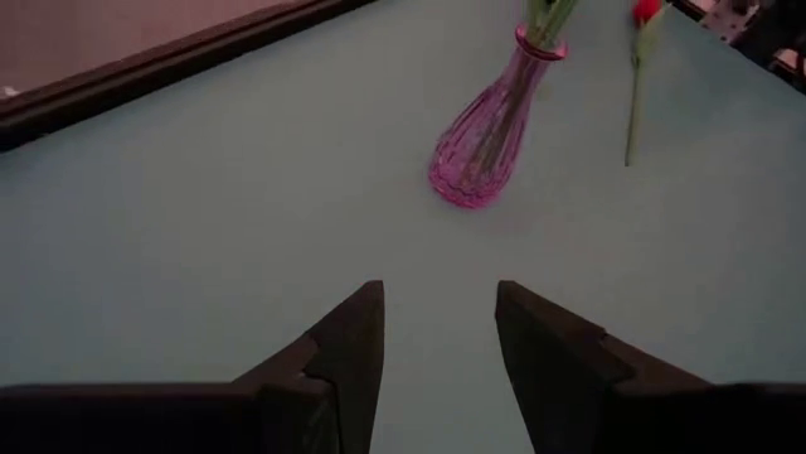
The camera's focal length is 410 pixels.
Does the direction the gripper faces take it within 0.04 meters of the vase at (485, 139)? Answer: Nope
